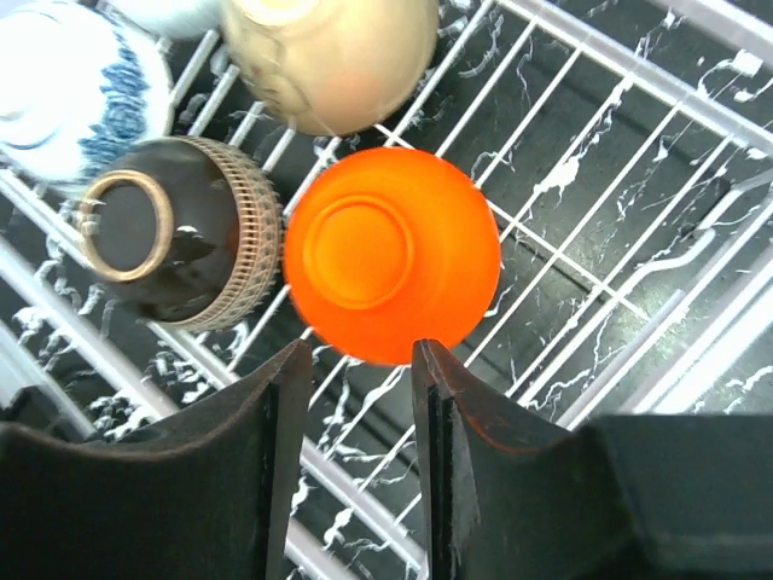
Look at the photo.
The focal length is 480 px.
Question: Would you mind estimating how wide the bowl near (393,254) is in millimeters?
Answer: 101mm.

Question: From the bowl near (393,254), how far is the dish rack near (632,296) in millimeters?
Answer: 153mm.

